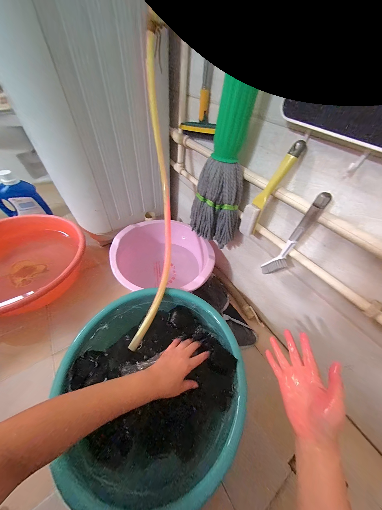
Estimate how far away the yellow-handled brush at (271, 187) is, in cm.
40.7
